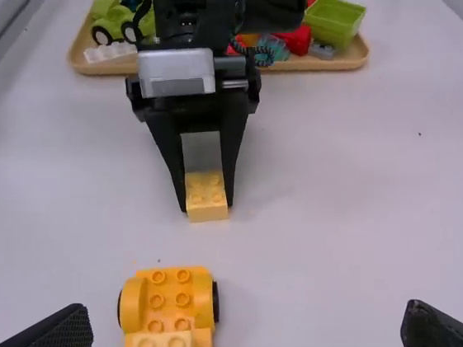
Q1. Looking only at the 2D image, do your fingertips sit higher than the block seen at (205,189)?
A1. No.

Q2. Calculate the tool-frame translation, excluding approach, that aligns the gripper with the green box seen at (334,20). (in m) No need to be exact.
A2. Right: 0.12 m, then up: 0.10 m.

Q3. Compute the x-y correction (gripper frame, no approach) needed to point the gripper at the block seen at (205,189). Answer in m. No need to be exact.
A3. Left: 0.03 m, then down: 0.03 m.

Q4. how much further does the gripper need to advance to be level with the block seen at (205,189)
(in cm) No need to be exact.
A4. Around 17 cm.

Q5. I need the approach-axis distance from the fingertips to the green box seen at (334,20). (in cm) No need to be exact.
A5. Around 41 cm.

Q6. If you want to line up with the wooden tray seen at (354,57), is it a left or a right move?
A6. Right.

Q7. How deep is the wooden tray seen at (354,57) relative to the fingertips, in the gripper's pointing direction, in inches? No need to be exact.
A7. Around 15 in.

